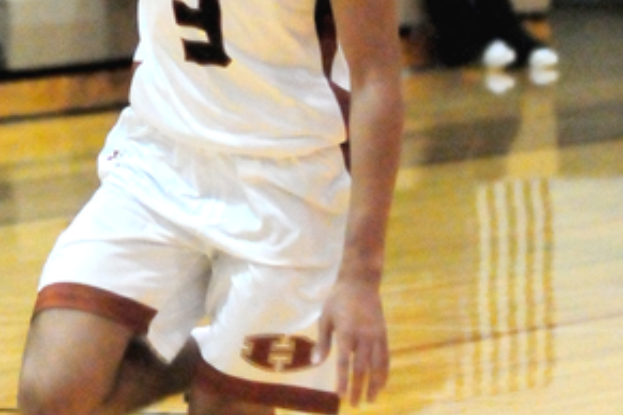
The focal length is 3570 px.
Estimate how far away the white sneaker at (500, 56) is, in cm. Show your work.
Opposite edges: (481, 54), (516, 54)
Actual size parallel to the image plane ≈ 16.5 cm
Apparent size = 516 - 481 = 35 px
Distance from the camera = focal length · actual size / apparent size = 3570 · 16.5 / 35 = 1683.0 cm
